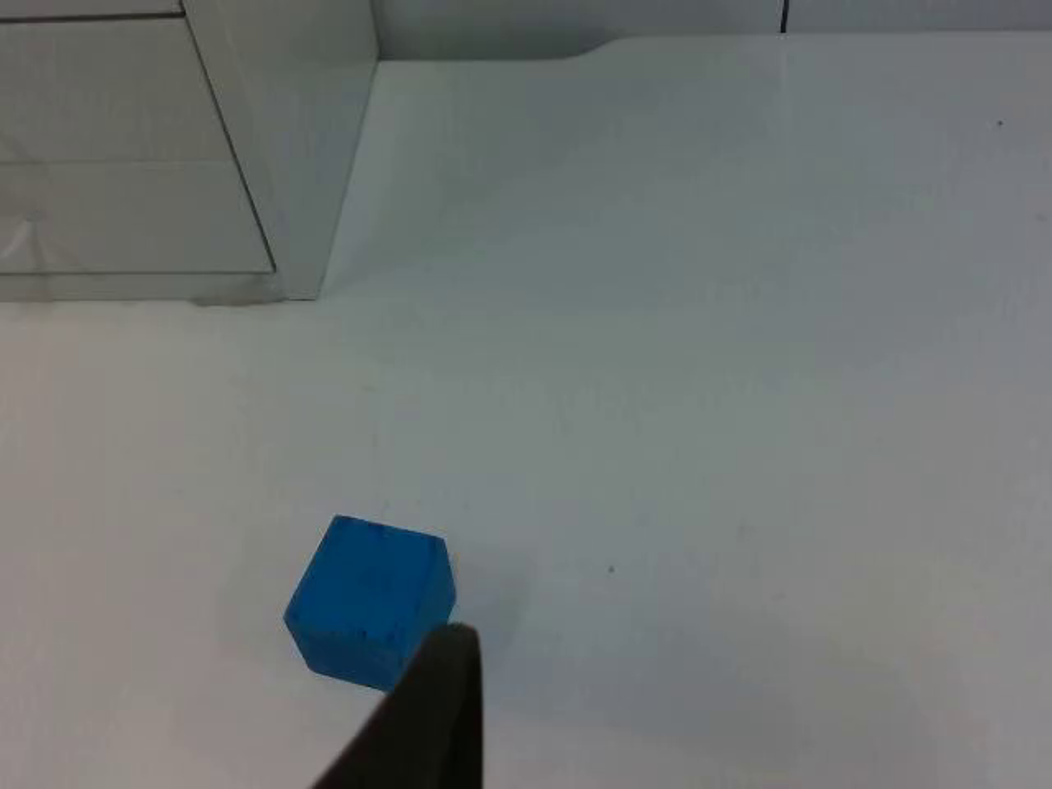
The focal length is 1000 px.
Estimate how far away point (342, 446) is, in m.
0.496
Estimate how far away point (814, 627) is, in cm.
41.5
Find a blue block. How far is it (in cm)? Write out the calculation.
Pixel: (373, 590)
Opposite edges: (336, 675), (408, 531)
Size in the image = sqrt((408 - 336)^2 + (675 - 531)^2) = 161 px
Physical size: about 6.6 cm
Distance from the camera = focal length * physical size / size in the image = 1000 * 6.6 / 161 = 41.0 cm
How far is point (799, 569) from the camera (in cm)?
43.2
